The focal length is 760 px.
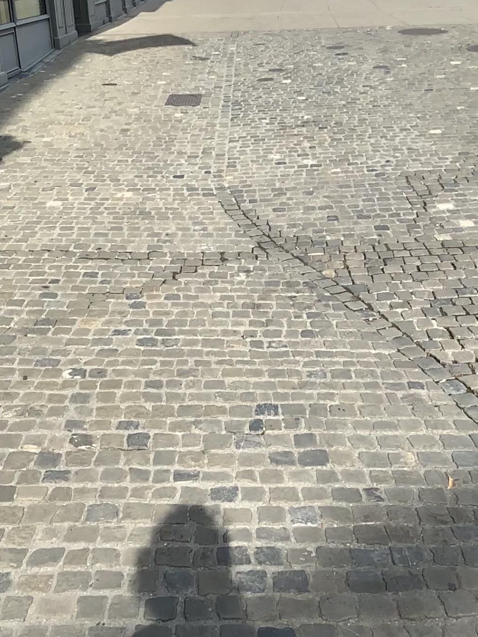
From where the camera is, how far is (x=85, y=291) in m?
3.83

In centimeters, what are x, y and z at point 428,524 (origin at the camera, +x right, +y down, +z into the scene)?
(57, 62, 229)

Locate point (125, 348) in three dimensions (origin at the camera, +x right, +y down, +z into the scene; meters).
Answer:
(-0.49, 0.13, 3.28)

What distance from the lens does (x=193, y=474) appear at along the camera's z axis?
2.51 m

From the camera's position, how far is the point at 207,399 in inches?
115

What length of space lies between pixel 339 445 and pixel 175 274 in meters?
1.69

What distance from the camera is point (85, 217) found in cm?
481

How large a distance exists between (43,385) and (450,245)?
246 cm

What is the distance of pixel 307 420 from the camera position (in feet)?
9.23

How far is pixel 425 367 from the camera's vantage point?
3.17 m

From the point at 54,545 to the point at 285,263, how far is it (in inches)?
93.2

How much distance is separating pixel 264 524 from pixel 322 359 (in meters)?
1.08

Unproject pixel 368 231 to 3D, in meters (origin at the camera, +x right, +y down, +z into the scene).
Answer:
(0.77, -0.52, 4.56)

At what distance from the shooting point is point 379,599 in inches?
79.5

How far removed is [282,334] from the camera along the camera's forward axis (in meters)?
3.44

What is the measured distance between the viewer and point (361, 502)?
2.39m
